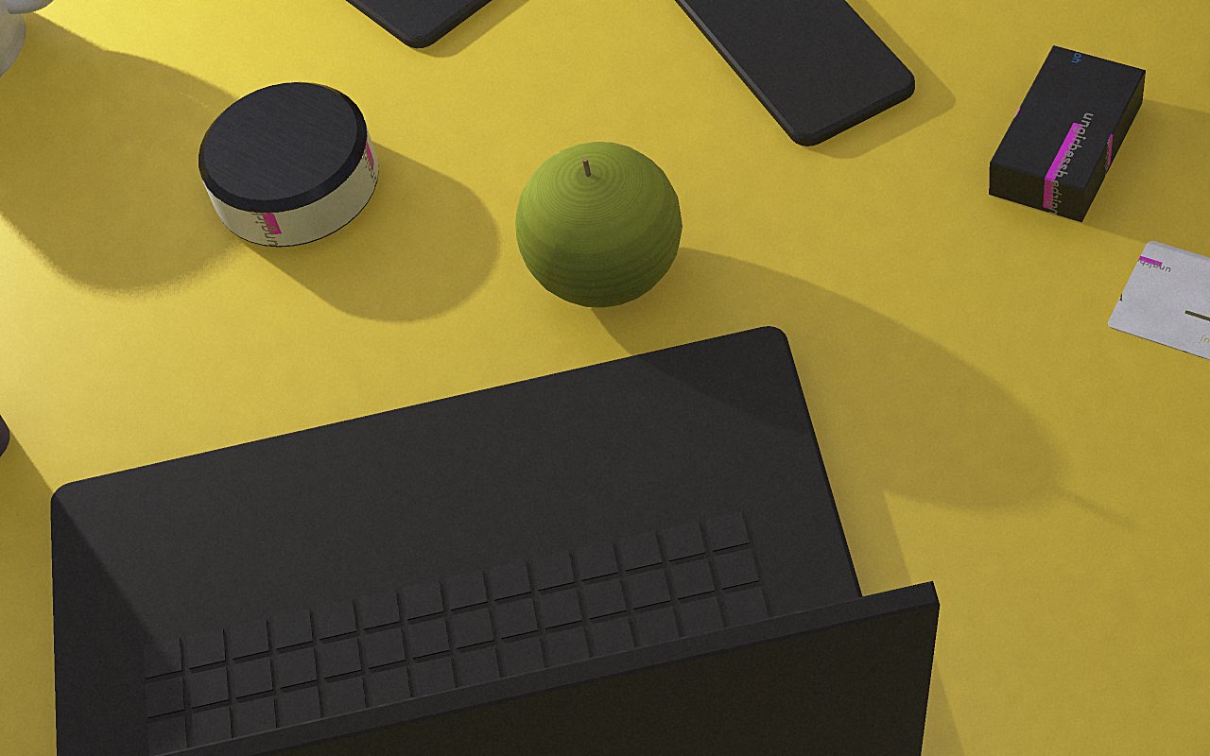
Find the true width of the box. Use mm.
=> 50 mm
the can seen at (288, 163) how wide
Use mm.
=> 83 mm
